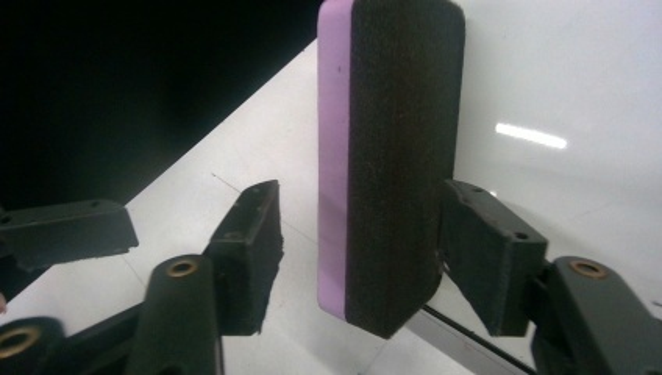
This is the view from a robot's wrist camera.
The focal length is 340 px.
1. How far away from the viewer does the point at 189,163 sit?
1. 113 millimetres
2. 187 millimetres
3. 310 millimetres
3
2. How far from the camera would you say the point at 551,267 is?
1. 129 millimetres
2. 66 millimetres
2
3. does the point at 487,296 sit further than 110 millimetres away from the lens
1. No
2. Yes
1
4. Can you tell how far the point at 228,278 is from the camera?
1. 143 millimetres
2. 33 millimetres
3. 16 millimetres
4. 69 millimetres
4
